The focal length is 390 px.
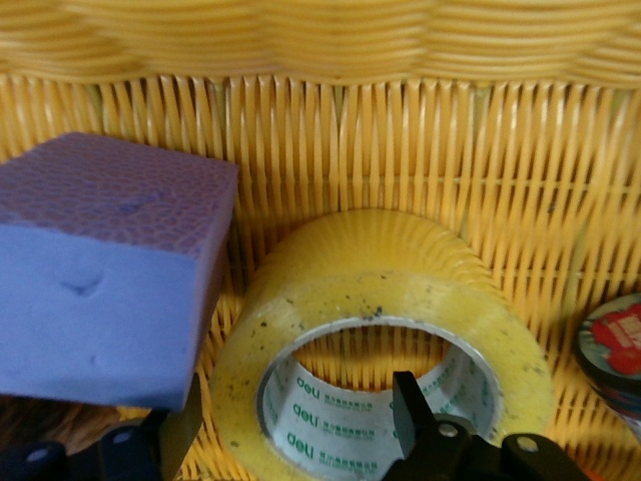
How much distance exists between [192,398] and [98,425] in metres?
0.044

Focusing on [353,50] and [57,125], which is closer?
[353,50]

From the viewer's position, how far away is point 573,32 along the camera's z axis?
88mm

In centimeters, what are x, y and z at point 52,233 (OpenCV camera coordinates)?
(-6.1, -0.2, 8.6)

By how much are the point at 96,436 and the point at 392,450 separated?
0.119 metres

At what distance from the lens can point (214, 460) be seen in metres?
0.208

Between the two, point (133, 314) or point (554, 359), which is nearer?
point (133, 314)

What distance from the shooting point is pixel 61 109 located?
130 mm

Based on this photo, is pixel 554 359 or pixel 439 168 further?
pixel 554 359

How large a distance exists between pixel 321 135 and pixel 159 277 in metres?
0.071

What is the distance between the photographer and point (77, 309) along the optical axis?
95 millimetres

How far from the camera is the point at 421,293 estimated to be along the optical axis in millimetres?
106

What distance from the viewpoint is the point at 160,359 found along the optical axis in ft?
0.335

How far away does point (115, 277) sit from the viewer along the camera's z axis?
9.0 centimetres

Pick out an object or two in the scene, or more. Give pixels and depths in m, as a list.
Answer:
- tape (382, 292): 0.106 m
- small dark can (615, 350): 0.140 m

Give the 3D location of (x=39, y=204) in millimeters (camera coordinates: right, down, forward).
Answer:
(-68, -9, 92)

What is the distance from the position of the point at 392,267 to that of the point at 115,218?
0.237 ft

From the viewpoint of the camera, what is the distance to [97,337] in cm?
9.8
